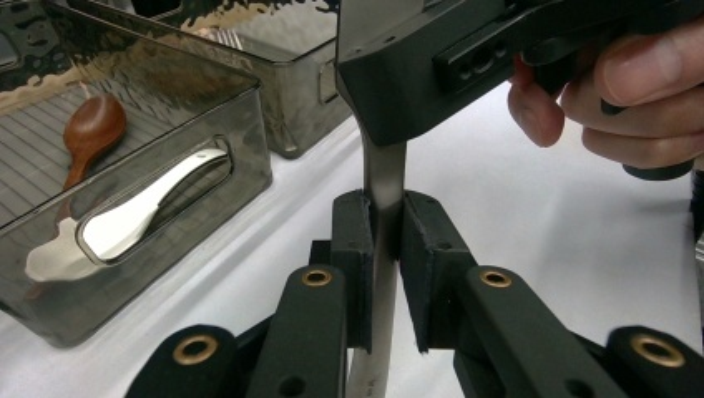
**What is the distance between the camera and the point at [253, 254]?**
I'd say 21.4 centimetres.

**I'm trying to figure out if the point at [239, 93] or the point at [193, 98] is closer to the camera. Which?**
The point at [239, 93] is nearer the lens.

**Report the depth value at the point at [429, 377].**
Estimated at 17.1 centimetres.

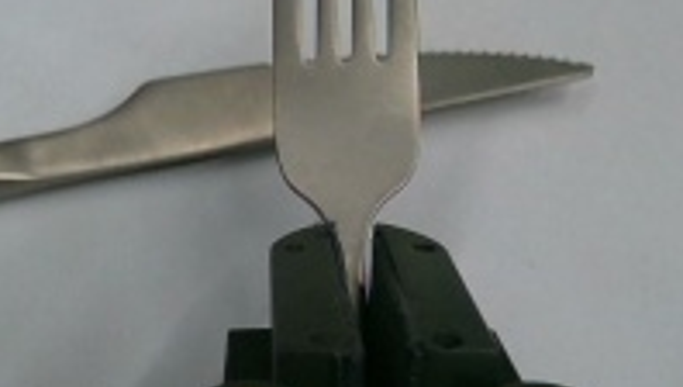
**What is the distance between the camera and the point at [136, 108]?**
I'd say 15.2 centimetres.

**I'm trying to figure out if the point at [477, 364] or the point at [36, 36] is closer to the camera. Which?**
The point at [477, 364] is nearer the lens.

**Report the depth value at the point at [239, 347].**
Estimated at 8.7 centimetres.

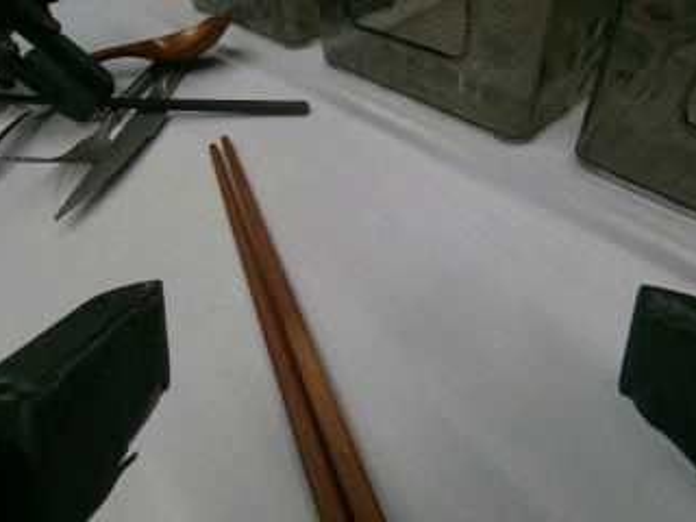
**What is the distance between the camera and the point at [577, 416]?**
I'd say 13.2 centimetres.

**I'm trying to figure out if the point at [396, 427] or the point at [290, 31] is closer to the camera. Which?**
The point at [396, 427] is nearer the lens.

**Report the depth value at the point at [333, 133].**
Estimated at 24.4 centimetres.

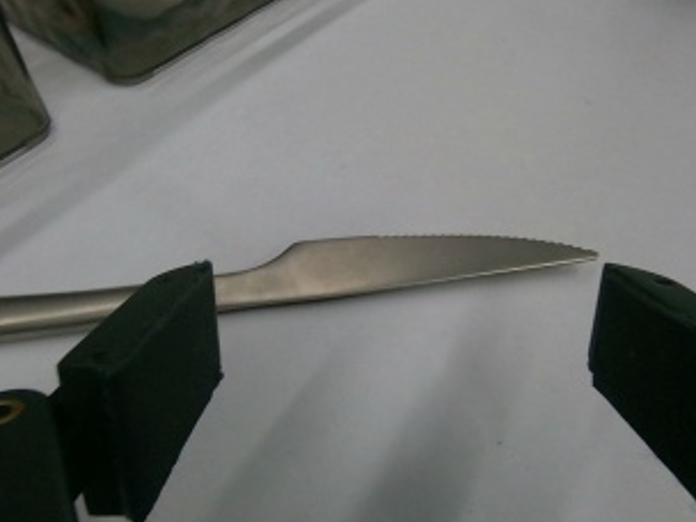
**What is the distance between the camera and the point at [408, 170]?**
I'd say 18.4 centimetres.

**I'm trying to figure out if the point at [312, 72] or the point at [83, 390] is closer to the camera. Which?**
The point at [83, 390] is nearer the lens.

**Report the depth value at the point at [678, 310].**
Estimated at 7.4 centimetres.

